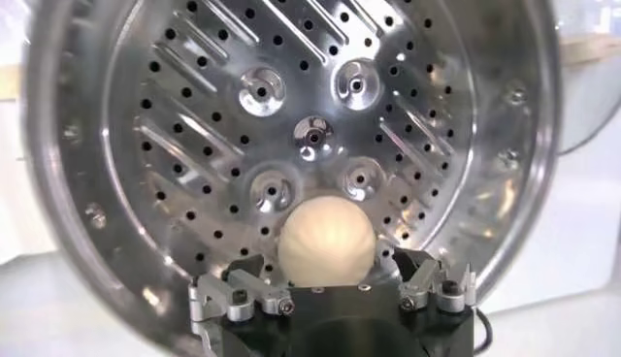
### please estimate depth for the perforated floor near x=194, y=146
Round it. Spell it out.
twenty-three centimetres

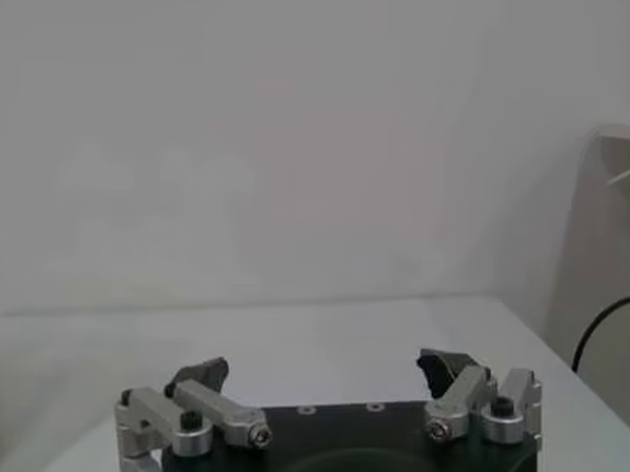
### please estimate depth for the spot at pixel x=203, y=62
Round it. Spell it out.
fifty-four centimetres

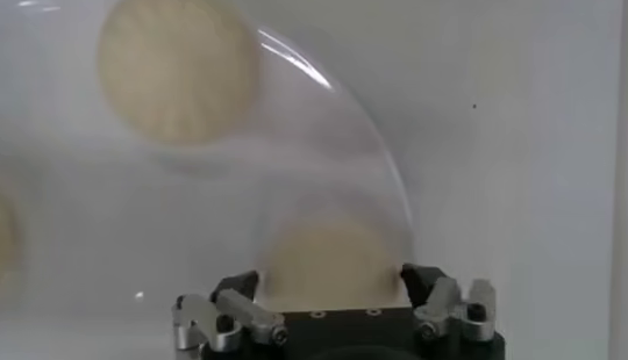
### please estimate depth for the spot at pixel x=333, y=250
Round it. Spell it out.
twenty-five centimetres

